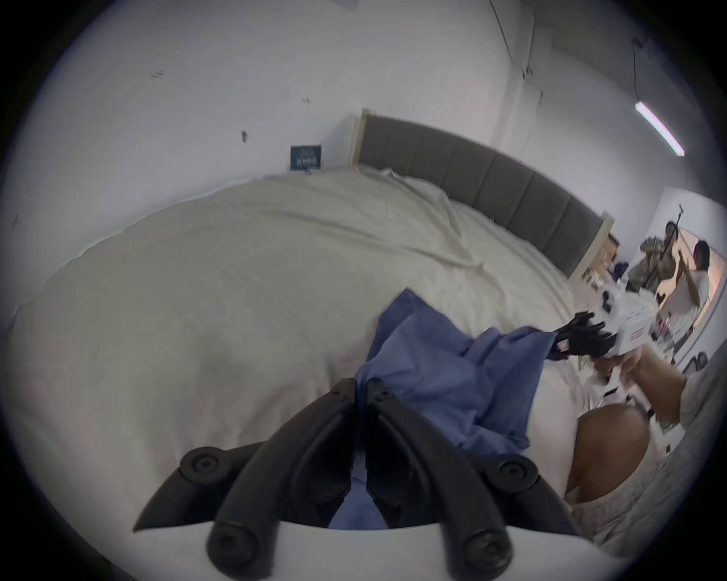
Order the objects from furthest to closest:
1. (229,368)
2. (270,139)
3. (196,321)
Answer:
(270,139), (196,321), (229,368)

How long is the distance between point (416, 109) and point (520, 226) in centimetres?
122.5

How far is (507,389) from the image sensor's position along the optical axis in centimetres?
22.7

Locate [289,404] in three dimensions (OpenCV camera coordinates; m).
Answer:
(-0.077, 0.117, 0.193)

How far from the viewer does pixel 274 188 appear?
23.10 inches

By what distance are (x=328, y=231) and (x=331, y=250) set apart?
6.7 cm

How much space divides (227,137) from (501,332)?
0.98 metres

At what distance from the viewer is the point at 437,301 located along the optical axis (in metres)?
0.36

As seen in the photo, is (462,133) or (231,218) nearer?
(231,218)

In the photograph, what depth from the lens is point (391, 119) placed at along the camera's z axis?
770 mm

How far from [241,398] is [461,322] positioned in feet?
1.10

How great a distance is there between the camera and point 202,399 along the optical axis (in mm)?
165

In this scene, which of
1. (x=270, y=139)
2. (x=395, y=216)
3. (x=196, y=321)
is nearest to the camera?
(x=196, y=321)

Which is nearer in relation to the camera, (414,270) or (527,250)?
(414,270)

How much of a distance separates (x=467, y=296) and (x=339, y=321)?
25.9cm

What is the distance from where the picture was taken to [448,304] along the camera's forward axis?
1.184ft

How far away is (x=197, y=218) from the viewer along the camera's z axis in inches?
15.77

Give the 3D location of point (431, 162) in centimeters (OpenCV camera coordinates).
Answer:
(27.5, -52.9, 75.2)

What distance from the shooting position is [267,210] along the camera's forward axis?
455mm

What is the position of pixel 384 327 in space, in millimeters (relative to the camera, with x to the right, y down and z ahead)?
(28, 49, 289)

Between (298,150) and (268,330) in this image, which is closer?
(268,330)

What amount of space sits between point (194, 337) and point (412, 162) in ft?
3.12

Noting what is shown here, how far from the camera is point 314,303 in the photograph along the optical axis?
0.978 feet
